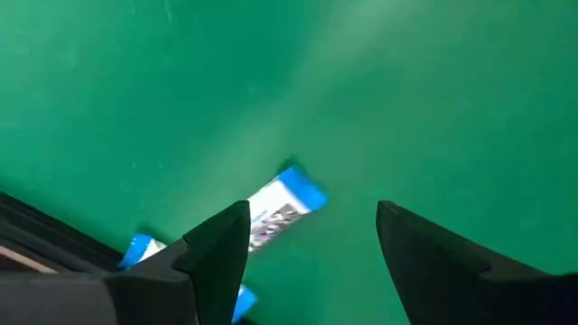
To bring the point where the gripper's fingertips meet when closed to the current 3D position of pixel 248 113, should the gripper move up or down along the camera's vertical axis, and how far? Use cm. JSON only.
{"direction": "up", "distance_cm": 4.8}

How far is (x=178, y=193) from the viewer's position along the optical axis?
18.5 centimetres

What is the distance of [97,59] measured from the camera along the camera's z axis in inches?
6.03

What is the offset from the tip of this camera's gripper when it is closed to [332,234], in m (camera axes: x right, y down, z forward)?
(0.018, 0.028, 0.089)

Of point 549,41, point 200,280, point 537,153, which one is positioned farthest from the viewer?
point 537,153

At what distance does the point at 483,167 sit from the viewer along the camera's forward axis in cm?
18.1

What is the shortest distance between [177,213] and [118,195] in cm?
3.8

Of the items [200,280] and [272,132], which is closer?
[200,280]

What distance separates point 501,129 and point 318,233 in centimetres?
12.8

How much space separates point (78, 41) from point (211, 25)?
71 millimetres

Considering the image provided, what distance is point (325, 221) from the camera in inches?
7.65

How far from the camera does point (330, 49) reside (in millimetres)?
152

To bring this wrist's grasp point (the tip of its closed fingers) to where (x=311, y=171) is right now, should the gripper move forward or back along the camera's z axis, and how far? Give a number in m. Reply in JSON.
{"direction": "forward", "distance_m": 0.070}

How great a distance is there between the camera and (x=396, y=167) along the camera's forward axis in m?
0.18

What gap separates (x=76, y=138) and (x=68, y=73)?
3.7 centimetres

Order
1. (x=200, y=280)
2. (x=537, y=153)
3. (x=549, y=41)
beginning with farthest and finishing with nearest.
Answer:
(x=537, y=153) → (x=549, y=41) → (x=200, y=280)

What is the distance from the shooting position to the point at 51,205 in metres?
0.19

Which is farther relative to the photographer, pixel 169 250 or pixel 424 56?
pixel 424 56

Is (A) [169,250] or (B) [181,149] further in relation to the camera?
(B) [181,149]

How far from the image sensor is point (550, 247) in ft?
0.68

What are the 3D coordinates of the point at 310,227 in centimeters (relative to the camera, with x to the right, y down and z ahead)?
(1.3, 4.2, 19.6)

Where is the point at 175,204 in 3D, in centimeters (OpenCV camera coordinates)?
(-7.4, 2.5, 18.8)

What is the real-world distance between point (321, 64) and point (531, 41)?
0.11 m

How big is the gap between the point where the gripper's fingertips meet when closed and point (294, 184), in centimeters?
6.7

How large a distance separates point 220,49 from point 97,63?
0.07 metres

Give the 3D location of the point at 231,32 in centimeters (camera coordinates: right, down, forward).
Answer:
(-3.0, -6.8, 14.8)

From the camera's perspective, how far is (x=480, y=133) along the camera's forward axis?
0.17 meters
